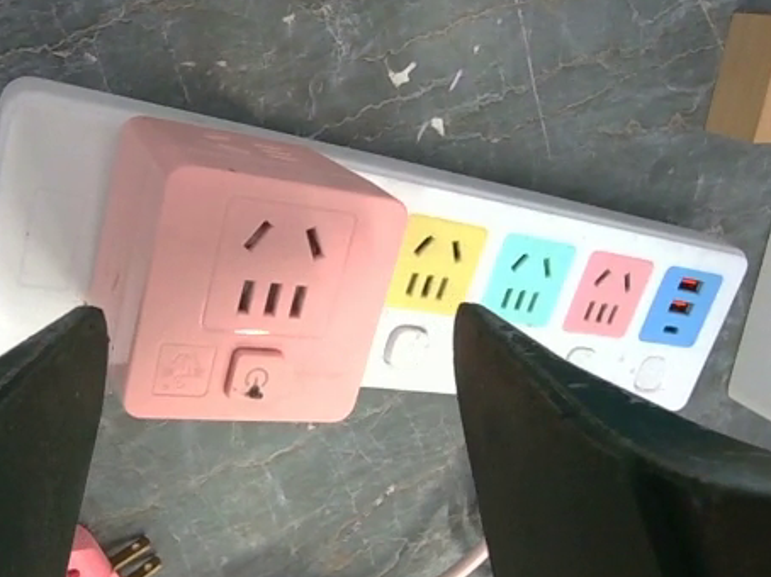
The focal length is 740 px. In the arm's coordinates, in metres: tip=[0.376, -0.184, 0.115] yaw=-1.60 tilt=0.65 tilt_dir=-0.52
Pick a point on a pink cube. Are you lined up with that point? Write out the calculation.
Pink cube: pixel (260, 294)
Where the gripper would land, going straight down: (253, 290)
Offset right in the picture ~ 0.002 m
Offset up in the picture ~ -0.001 m
Picture right, in the arm's axes = (cos(yaw), sin(yaw)) = (cos(-1.60), sin(-1.60)) = (-0.029, -1.000)
Picture up, in the arm's axes = (-sin(yaw), cos(yaw)) = (1.000, -0.029)
Move = offset right * picture right + offset up * picture up = 0.002 * (-0.029, -1.000) + (-0.001) * (1.000, -0.029) = (-0.001, -0.002) m
Goal = tip + move = (0.376, -0.184) + (-0.001, -0.002) = (0.375, -0.186) m
Distance to move = sqrt((-0.001)**2 + (-0.002)**2) = 0.002 m
Lined up (within 0.02 m)? 0.002 < 0.02, so yes
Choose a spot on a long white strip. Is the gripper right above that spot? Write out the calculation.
Long white strip: pixel (48, 209)
Where the gripper would land, going straight down: (253, 290)
Offset right in the picture ~ -0.040 m
Offset up in the picture ~ 0.007 m
Picture right, in the arm's axes = (cos(yaw), sin(yaw)) = (cos(-1.60), sin(-1.60)) = (-0.029, -1.000)
Picture up, in the arm's axes = (-sin(yaw), cos(yaw)) = (1.000, -0.029)
Move = offset right * picture right + offset up * picture up = -0.040 * (-0.029, -1.000) + 0.007 * (1.000, -0.029) = (0.008, 0.040) m
Goal = tip + move = (0.376, -0.184) + (0.008, 0.040) = (0.384, -0.144) m
Distance to move = sqrt(0.008**2 + 0.040**2) = 0.041 m
Lined up (within 0.02 m)? 0.041 >= 0.02, so no
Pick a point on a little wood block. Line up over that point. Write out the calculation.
Little wood block: pixel (765, 77)
Where the gripper would land, going straight down: (253, 290)
Offset right in the picture ~ 0.233 m
Offset up in the picture ~ 0.030 m
Picture right, in the arm's axes = (cos(yaw), sin(yaw)) = (cos(-1.60), sin(-1.60)) = (-0.029, -1.000)
Picture up, in the arm's axes = (-sin(yaw), cos(yaw)) = (1.000, -0.029)
Move = offset right * picture right + offset up * picture up = 0.233 * (-0.029, -1.000) + 0.030 * (1.000, -0.029) = (0.023, -0.234) m
Goal = tip + move = (0.376, -0.184) + (0.023, -0.234) = (0.399, -0.418) m
Distance to move = sqrt(0.023**2 + (-0.234)**2) = 0.235 m
Lined up to begin with (within 0.02 m)? 0.235 >= 0.02, so no
